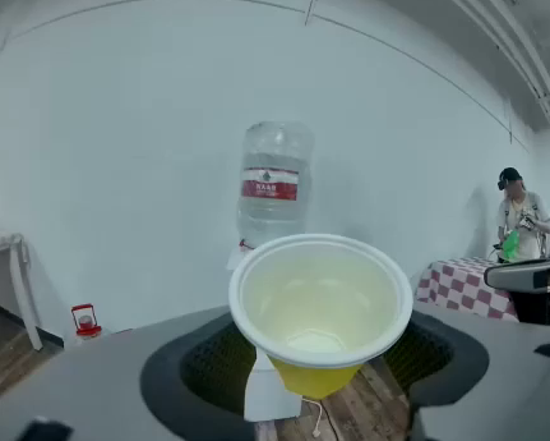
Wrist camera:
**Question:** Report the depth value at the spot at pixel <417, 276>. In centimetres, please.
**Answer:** 101.9 cm

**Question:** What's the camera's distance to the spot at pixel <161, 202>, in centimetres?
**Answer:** 77.6 cm

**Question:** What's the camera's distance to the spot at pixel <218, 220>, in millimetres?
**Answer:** 820 mm

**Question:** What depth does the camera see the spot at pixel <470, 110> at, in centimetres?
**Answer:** 91.4 cm

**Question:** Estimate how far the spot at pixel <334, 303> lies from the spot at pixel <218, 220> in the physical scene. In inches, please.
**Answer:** 30.8 in

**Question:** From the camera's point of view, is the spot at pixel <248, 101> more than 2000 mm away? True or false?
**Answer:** false

